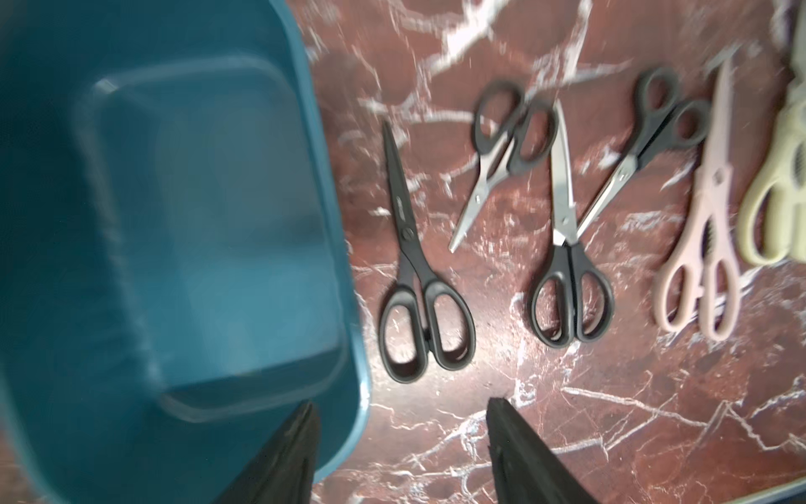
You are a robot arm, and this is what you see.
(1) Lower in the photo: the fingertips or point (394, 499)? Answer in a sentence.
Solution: In the photo, point (394, 499) appears lower than the fingertips.
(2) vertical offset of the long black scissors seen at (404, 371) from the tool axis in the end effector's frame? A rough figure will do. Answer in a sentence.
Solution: The up/down move of the end effector in its own frame that lines it up with the long black scissors seen at (404, 371) is 3 in down.
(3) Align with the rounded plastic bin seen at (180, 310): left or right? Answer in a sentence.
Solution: In the photo, the rounded plastic bin seen at (180, 310) is found to the left of the gripper.
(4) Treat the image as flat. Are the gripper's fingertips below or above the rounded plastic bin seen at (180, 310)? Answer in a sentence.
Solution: The gripper's fingertips appear below the rounded plastic bin seen at (180, 310) in the image.
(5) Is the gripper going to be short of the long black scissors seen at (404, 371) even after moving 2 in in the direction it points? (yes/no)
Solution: Yes
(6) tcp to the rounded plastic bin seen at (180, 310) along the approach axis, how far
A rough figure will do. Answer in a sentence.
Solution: Measured along the approach axis, the fingertips are short of the rounded plastic bin seen at (180, 310) by 4 in.
